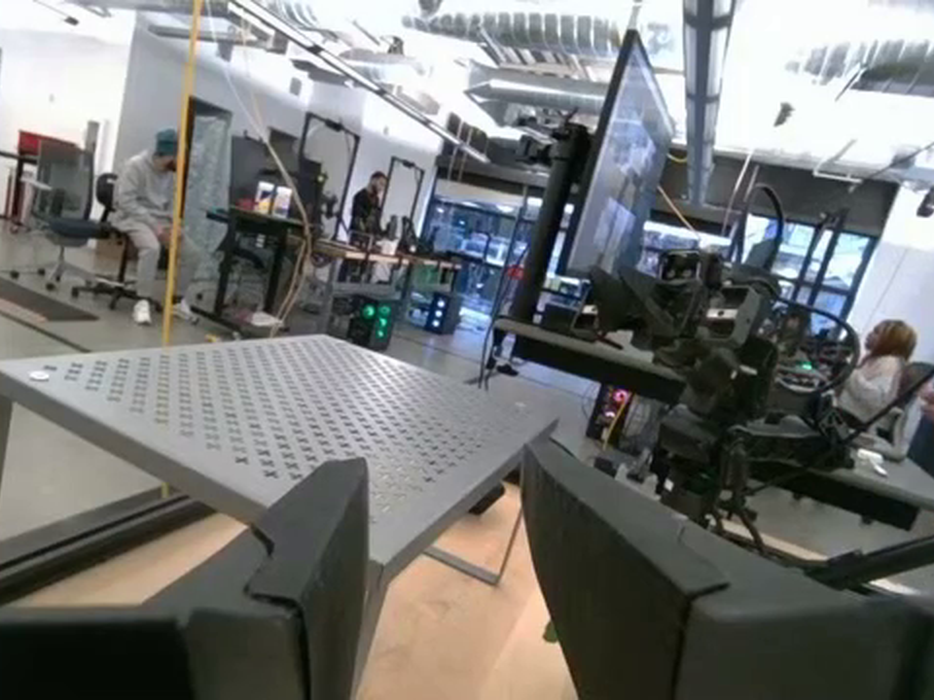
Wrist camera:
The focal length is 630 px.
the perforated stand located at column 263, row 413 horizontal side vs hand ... left
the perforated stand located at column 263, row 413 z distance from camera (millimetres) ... 342
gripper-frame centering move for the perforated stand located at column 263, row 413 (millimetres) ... 74 to the left / 90 down
